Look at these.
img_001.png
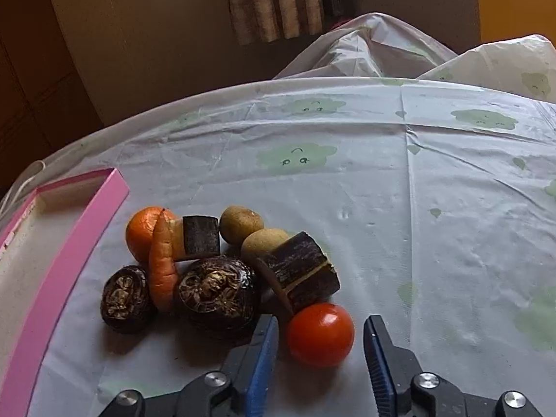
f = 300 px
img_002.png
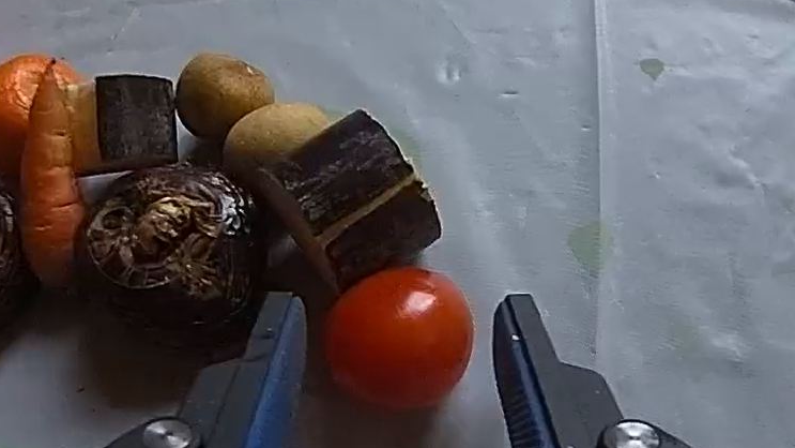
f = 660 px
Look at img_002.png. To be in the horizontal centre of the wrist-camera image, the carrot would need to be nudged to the right.
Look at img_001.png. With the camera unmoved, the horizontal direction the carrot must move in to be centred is right.
